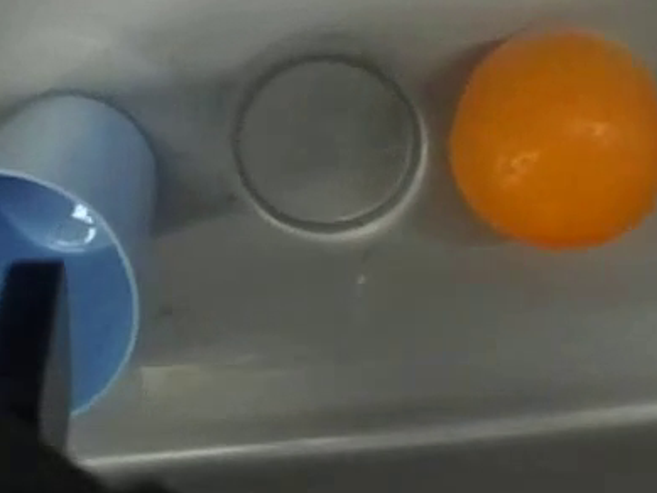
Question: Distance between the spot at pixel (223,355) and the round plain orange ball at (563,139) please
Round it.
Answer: 4 in

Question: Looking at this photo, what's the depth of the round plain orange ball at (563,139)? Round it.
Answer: 9 in

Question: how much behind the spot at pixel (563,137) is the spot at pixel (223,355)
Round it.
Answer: 2 in

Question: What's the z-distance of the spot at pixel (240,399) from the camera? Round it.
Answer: 11 in

